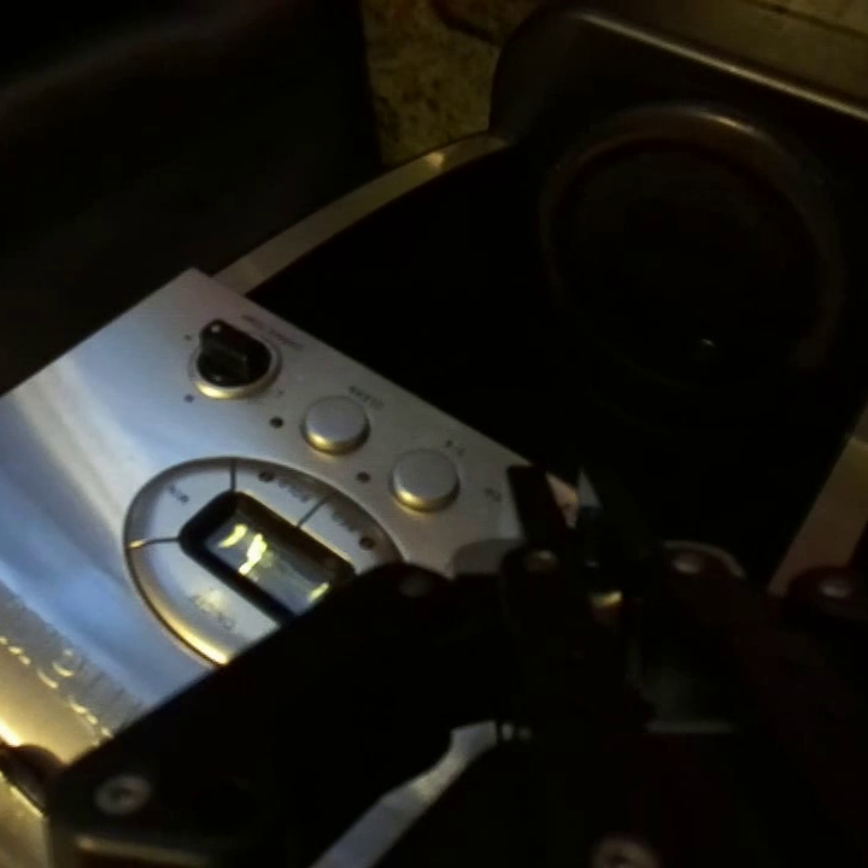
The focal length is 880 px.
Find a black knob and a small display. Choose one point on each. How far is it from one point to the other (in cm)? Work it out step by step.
Black knob: pixel (233, 363), depth ≈ 20.5 cm
Small display: pixel (254, 550), depth ≈ 18.7 cm
Offset in the image plane ≈ 4.2 cm
Depth offset = 20.5 - 18.7 = 1.8 cm
Straight-line distance = sqrt(offset in the image plane^2 + depth offset^2) = sqrt(4.2^2 + 1.8^2) = 4.6 cm
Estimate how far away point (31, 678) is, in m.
0.170
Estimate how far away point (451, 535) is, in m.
0.183
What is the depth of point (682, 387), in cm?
39.3
